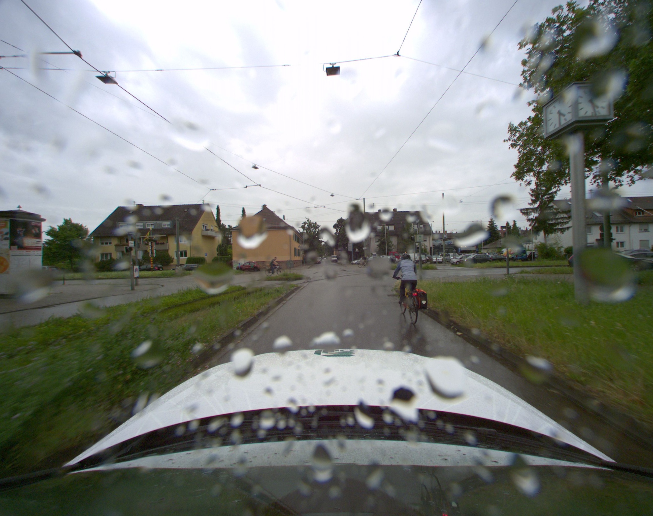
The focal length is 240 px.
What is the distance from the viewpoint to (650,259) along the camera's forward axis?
16230mm

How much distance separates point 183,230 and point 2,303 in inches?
1484

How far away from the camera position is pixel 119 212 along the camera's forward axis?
4983 cm

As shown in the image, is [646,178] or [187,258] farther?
[187,258]

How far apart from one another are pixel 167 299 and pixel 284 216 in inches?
1495

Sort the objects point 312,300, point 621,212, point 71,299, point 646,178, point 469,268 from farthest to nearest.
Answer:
point 621,212, point 469,268, point 646,178, point 71,299, point 312,300

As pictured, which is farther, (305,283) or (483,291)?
(305,283)

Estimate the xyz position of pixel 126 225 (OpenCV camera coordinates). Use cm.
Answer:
(-3857, -583, 4595)

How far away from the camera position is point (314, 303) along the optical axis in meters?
8.12

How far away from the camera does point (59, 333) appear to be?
5037 millimetres

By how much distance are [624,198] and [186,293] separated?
76385mm

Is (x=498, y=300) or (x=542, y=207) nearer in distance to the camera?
(x=498, y=300)

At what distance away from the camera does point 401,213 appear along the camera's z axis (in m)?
67.4

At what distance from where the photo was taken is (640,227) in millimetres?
44301

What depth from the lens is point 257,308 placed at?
6962 millimetres

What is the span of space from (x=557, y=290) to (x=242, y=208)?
8070 cm

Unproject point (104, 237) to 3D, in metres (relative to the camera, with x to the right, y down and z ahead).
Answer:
(-42.04, -3.56, 45.42)

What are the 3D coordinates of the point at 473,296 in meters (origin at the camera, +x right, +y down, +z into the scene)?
(3.51, 0.96, 6.02)

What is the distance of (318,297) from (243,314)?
11.8ft

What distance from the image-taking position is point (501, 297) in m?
5.80

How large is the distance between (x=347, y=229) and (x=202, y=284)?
48732mm

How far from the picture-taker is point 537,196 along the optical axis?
4248 cm

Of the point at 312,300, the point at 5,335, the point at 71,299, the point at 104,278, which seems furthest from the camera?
the point at 104,278
